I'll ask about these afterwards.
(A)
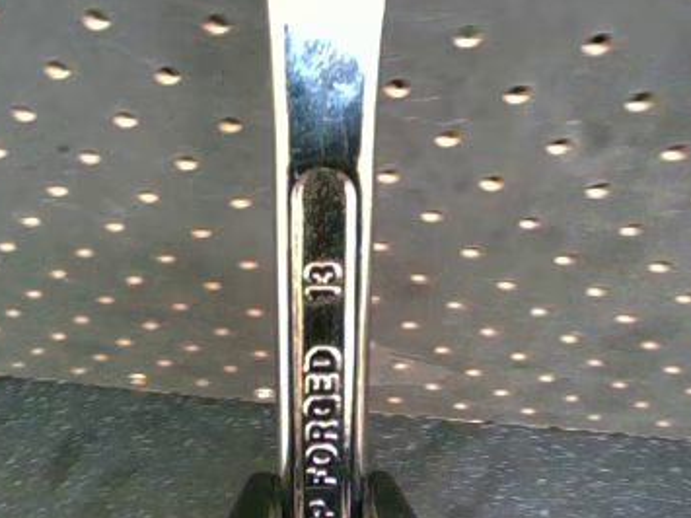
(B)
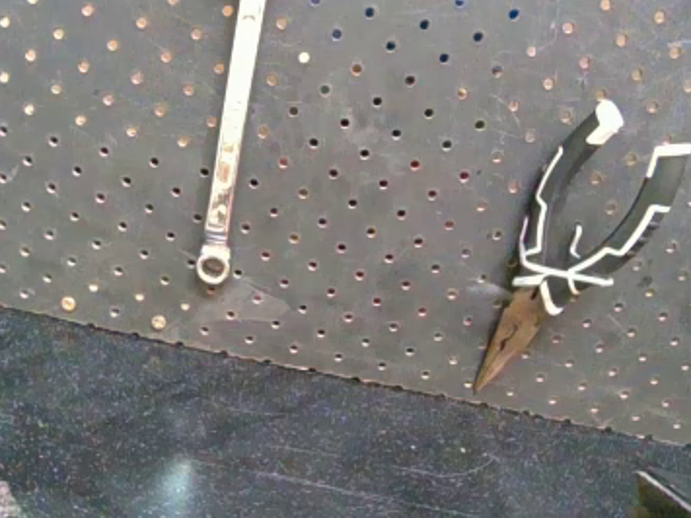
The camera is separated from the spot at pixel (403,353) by 37 cm.
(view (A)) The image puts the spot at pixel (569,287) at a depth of 19 cm.
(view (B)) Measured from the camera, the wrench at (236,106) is 31 cm away.
